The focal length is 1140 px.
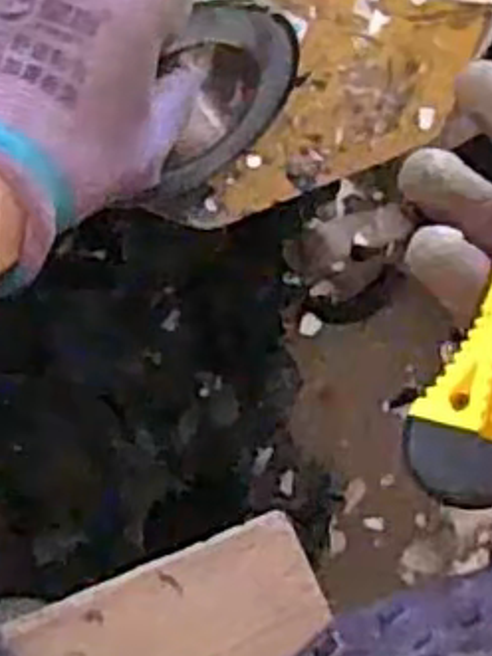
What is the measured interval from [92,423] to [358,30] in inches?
13.05

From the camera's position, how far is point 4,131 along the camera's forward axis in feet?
1.170

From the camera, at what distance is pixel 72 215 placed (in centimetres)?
37.2

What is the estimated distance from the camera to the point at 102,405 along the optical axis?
744 mm

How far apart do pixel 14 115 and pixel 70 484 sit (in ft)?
1.398

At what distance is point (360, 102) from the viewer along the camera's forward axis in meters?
0.537

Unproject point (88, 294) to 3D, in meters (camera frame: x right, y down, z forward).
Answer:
(-0.101, -0.022, 0.728)

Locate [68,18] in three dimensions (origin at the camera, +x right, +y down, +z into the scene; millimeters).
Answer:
(-58, -102, 365)

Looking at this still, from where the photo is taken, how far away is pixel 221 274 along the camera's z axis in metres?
0.767

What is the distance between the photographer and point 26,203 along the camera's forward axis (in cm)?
35.8

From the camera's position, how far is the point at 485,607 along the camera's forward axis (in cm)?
49.7

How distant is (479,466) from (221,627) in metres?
0.241

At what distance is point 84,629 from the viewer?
538 millimetres

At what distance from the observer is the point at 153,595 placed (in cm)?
54.2

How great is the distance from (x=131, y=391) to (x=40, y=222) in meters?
0.393

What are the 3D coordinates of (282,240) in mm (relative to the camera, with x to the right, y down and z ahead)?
(25, -61, 795)

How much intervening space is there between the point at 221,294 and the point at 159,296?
49 millimetres

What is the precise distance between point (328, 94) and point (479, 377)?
0.741 ft
